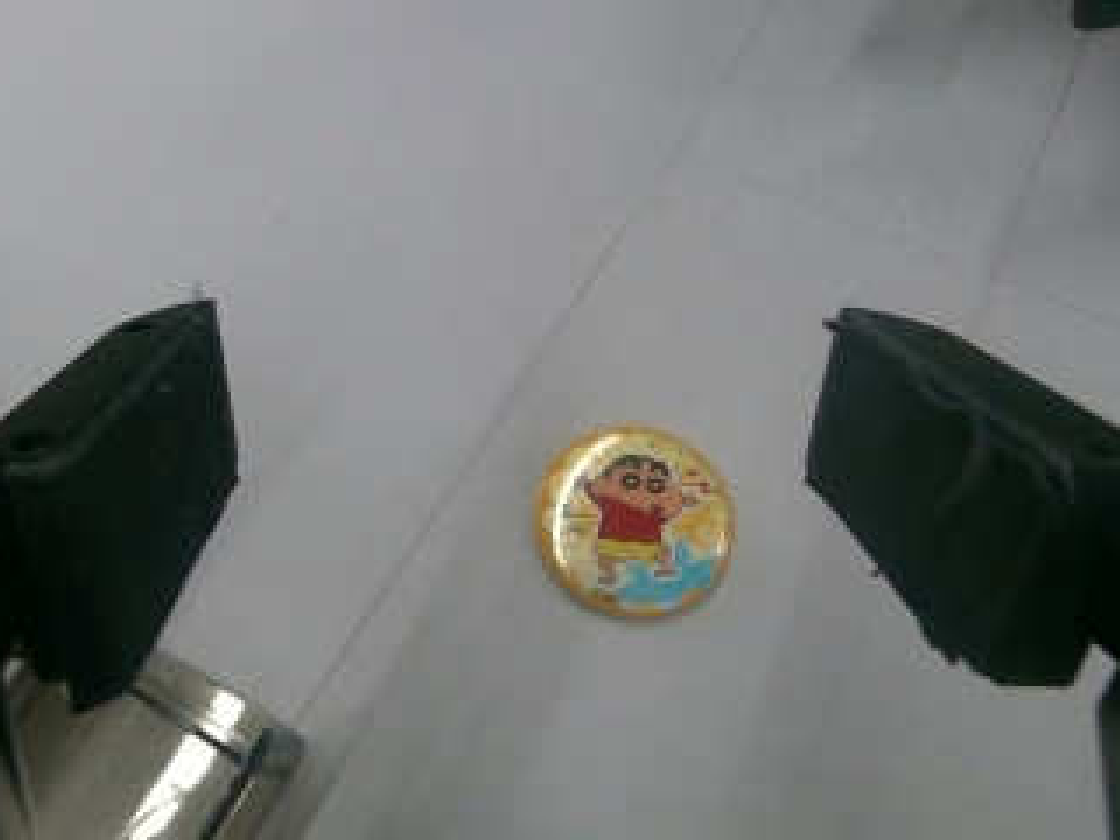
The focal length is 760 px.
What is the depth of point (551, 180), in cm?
22.4
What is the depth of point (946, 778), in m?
0.15
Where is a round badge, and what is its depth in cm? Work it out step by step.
Position in the image: (635, 516)
Edges: (537, 521), (733, 521)
Span in the image = 733 - 537 = 196 px
Physical span ~ 4.3 cm
Depth = focal length * physical span / span in the image = 760 * 4.3 / 196 = 16.7 cm
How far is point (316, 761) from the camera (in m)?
0.15
